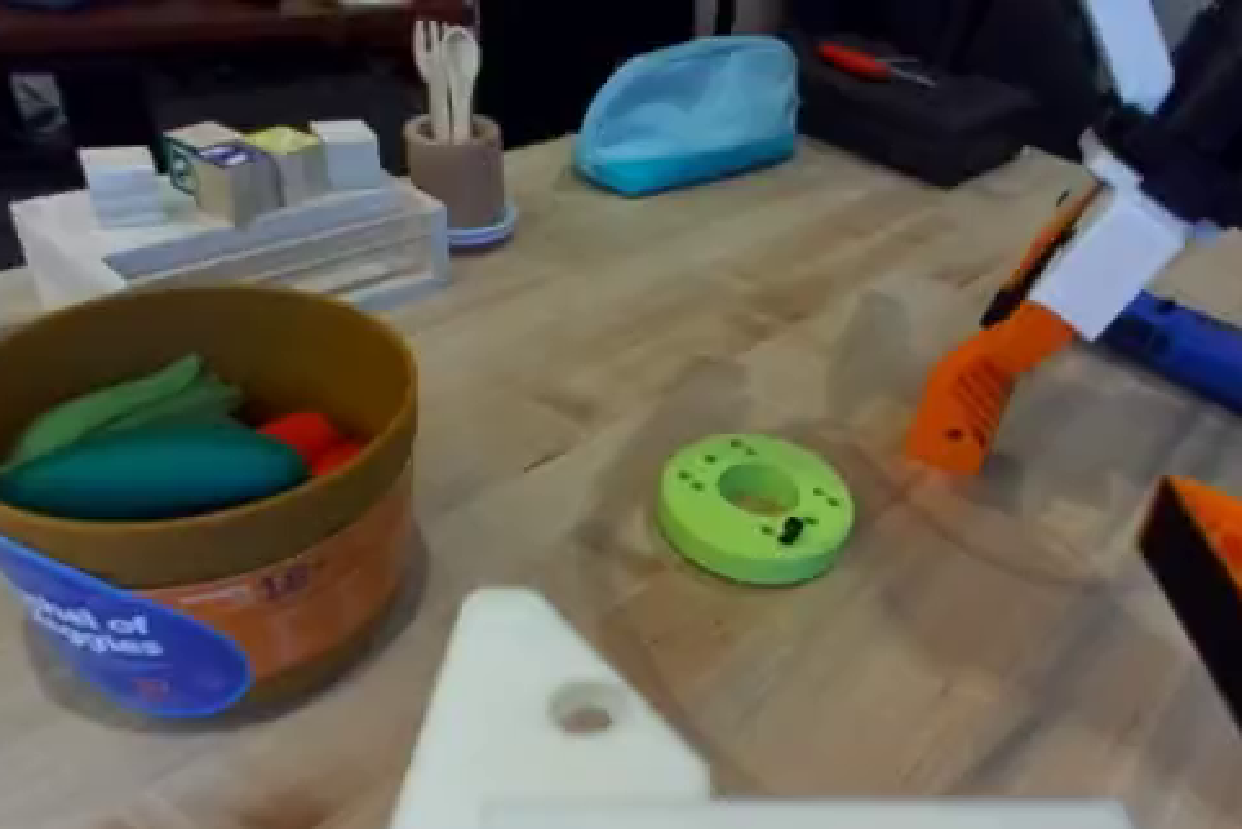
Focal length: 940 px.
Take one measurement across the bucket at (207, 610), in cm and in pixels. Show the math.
True size ≈ 15.2 cm
Opposite edges: (171, 290), (171, 714)
Size in the image = 714 - 290 = 424 px
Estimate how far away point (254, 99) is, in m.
2.943
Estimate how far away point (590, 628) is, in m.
0.372
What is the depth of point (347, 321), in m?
0.349
